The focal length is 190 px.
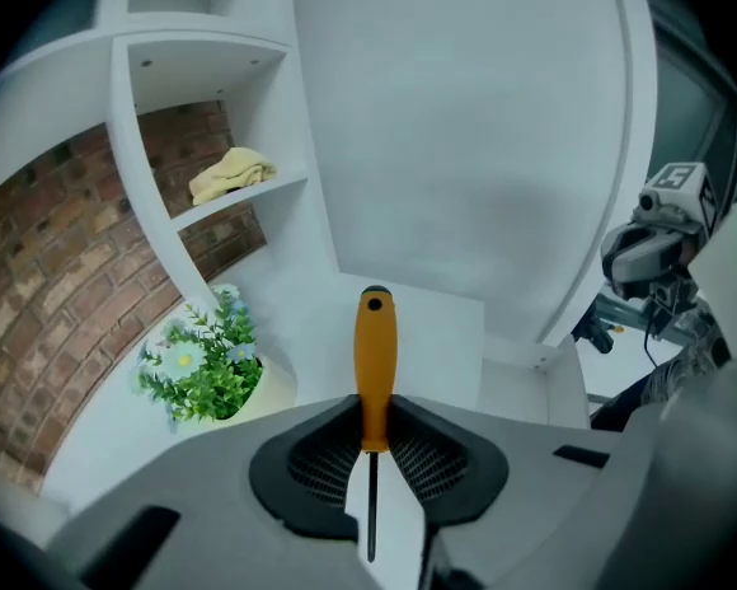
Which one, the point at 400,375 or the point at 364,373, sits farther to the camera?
the point at 400,375

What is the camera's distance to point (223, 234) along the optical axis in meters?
0.471

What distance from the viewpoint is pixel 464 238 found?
59.8 centimetres

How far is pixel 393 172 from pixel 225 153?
50.6cm

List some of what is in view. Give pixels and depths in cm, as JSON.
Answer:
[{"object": "screwdriver", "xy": [375, 359], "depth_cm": 10.7}]

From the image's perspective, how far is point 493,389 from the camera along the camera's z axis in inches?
13.80

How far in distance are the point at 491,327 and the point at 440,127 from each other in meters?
0.781

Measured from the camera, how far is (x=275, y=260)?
1.795 feet

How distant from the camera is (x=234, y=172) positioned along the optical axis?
0.229m

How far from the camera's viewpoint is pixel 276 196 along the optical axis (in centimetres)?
40.3

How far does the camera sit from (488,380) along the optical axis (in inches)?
14.50

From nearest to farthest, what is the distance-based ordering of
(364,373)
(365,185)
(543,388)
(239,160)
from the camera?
1. (364,373)
2. (239,160)
3. (543,388)
4. (365,185)

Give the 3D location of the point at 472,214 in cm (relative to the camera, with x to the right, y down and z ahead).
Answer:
(32.5, -25.8, 53.9)

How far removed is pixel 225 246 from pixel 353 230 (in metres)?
0.486

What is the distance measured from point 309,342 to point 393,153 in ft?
1.971

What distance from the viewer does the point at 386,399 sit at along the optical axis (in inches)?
3.95

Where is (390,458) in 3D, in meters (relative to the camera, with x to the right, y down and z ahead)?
(0.026, 0.203, 0.193)

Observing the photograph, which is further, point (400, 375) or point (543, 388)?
point (543, 388)
